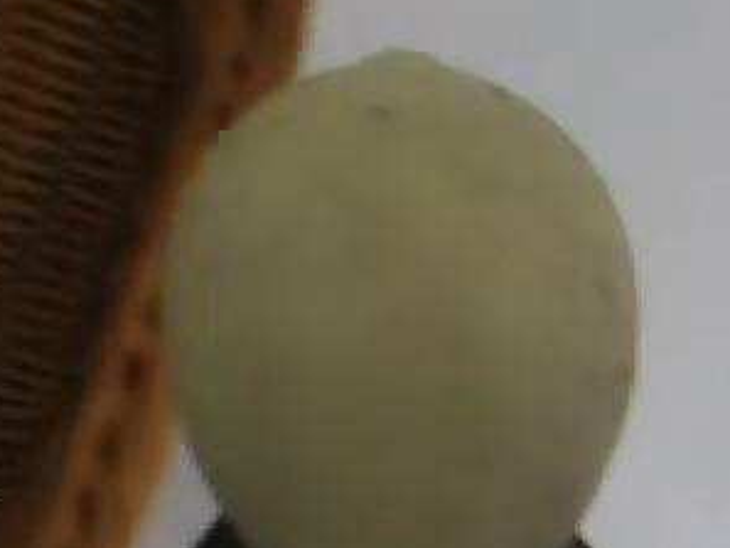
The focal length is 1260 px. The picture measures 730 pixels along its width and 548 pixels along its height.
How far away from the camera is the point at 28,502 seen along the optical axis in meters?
0.279

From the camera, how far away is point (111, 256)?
29.6 cm

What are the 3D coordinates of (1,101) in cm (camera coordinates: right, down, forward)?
(-8.4, -4.0, 29.0)

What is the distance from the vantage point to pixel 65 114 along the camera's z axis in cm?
29.1

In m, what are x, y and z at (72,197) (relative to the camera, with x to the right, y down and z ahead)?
(-0.068, -0.018, 0.294)

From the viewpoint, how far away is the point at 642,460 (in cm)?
29.6

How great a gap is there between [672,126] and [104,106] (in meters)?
0.131

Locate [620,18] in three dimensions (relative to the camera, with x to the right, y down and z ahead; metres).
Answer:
(0.058, -0.058, 0.283)

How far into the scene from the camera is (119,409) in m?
0.232

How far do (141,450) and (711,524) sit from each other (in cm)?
13.8

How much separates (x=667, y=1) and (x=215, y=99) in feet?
0.373

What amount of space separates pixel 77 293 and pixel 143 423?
0.074 m

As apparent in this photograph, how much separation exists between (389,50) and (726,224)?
0.088 meters

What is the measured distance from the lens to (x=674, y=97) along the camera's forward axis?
285 mm

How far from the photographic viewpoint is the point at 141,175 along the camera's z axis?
0.962ft

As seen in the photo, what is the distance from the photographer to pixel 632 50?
284 mm

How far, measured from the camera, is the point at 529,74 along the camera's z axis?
285mm
